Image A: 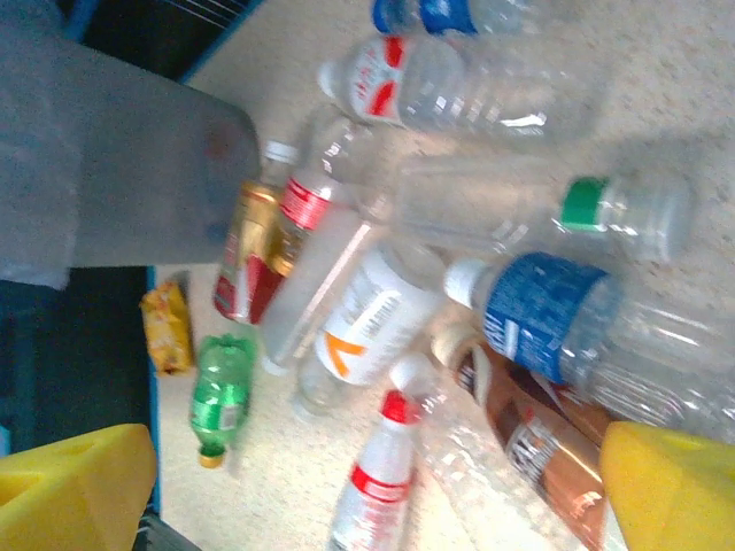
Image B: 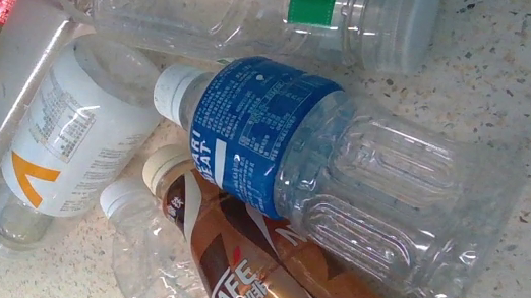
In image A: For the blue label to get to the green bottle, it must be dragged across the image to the left.
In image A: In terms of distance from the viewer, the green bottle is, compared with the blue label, farther.
